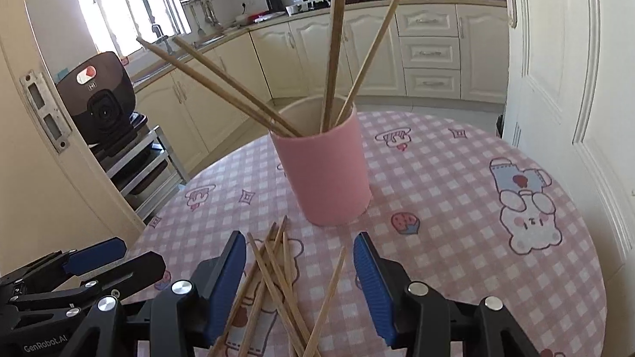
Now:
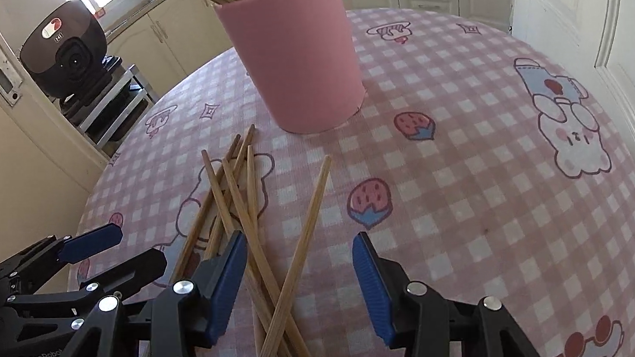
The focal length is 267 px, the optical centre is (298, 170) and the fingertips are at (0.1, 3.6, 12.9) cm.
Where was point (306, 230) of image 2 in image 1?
[329, 294]
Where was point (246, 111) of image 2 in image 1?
[279, 202]
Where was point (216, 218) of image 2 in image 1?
[260, 283]
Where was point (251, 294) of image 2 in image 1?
[289, 335]
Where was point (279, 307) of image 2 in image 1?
[310, 342]
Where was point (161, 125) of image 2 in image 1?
[202, 201]
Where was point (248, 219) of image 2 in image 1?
[286, 286]
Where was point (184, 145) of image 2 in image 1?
[226, 223]
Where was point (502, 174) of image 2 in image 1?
[465, 257]
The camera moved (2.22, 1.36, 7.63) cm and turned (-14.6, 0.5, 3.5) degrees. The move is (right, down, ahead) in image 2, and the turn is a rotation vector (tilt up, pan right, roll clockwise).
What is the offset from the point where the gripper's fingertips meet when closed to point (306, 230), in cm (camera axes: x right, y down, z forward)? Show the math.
Same point in image 1: (329, 294)
Lens distortion: too large to triangulate
Depth by eye ≈ 13.9 cm
Right of the camera = (x - centre x) * depth / focal length = (306 - 298) * 13.9 / 267 = 0.4 cm
Down from the camera = (y - centre y) * depth / focal length = (230 - 170) * 13.9 / 267 = 3.1 cm
From the fingertips = (right, down, depth) - fingertips = (0.4, 3.1, 13.9) - (0.1, 3.6, 12.9) = (0.3, -0.5, 1.0) cm
Between the fingers? maybe
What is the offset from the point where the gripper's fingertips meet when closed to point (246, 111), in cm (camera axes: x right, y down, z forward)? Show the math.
Same point in image 1: (279, 202)
Lens distortion: small
Without the rotation = (279, 202) rotated by (14.6, -0.5, -3.5) degrees = (277, 135)
Parallax in x = 277 - 246 = 31 px
Pixels from centre = 277 - 298 = -21 px
Depth = (focal length * move right - pixels from centre * move ahead) / parallax = (267 * 2.22 - (-21) * 7.63) / 31 = (592.74 - (-160.23)) / 31 = 752.97 / 31 = 24.3 cm
Right of the camera ≈ -4.9 cm
Down from the camera ≈ -5.6 cm
From the fingertips = (right, down, depth) - fingertips = (-4.9, -5.6, 24.3) - (0.1, 3.6, 12.9) = (-5.0, -9.2, 11.4) cm
Between the fingers? no
